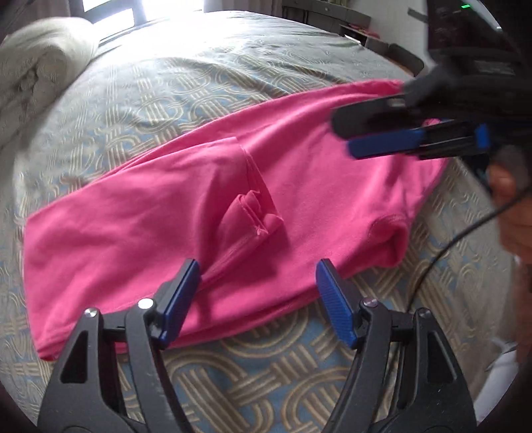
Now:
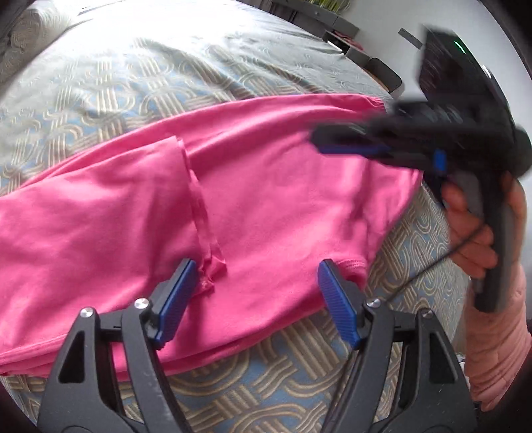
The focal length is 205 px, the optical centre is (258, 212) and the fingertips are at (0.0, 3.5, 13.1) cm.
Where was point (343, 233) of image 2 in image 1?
[383, 197]
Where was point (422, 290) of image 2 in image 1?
[467, 255]
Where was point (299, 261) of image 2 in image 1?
[347, 223]
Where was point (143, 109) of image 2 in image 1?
[192, 116]
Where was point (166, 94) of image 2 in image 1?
[210, 101]
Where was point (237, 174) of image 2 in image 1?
[285, 157]
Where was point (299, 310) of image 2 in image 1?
[353, 265]
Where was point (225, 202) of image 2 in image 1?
[278, 178]
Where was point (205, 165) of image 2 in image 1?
[257, 152]
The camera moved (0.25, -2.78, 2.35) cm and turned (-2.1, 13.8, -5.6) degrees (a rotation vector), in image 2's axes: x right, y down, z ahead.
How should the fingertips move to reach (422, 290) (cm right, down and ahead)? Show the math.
Match in image 1: (467, 255)
Lens distortion: too large to triangulate
Estimated depth ≈ 18.8 cm
Right of the camera ≈ 21.4 cm
Down from the camera ≈ 10.1 cm
Offset = (right, down, depth) - fingertips = (21.4, 10.1, 18.8) - (0.0, 3.5, 13.1) = (21.4, 6.6, 5.7) cm
Between the fingers? no
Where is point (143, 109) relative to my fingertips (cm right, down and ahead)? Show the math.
Match in image 1: (192, 116)
Lens distortion: too large to triangulate
Estimated depth ≈ 17.3 cm
Right of the camera ≈ -12.3 cm
Down from the camera ≈ -11.0 cm
Offset = (right, down, depth) - fingertips = (-12.3, -11.0, 17.3) - (0.0, 3.5, 13.1) = (-12.3, -14.5, 4.2) cm
Between the fingers? no
